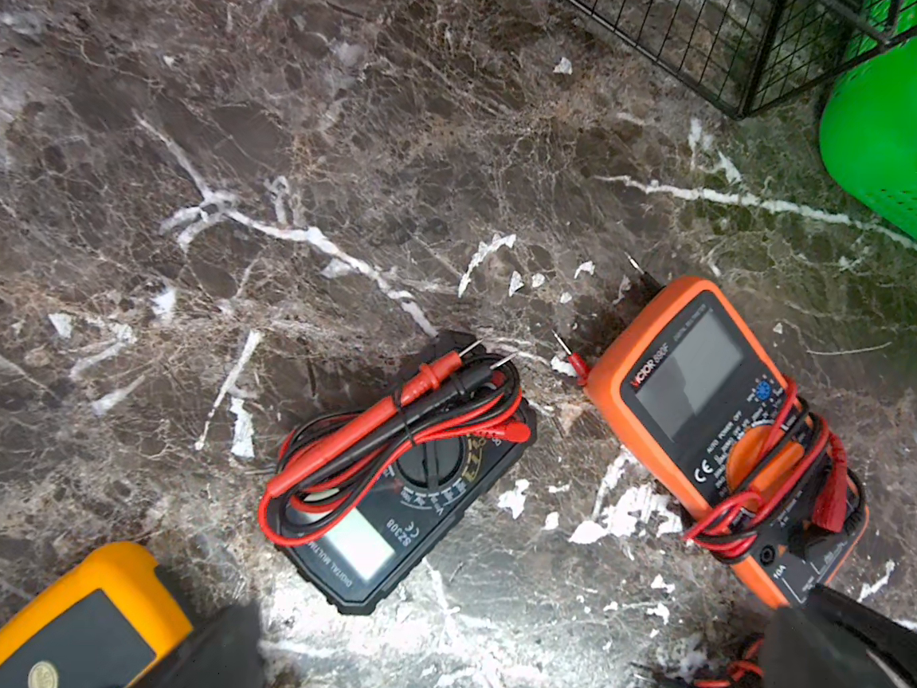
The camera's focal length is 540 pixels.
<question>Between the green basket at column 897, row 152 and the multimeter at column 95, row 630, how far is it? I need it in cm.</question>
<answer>That's roughly 39.9 centimeters.</answer>
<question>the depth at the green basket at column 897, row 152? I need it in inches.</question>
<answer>I'd say 10.4 inches.</answer>
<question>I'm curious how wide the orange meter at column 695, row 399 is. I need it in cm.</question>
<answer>Just about 8.2 centimeters.</answer>
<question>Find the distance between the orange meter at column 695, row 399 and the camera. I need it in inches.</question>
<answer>It's roughly 10.2 inches from the lens.</answer>
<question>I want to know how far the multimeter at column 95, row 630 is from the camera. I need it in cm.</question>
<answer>The multimeter at column 95, row 630 sits about 20.1 centimeters away.</answer>
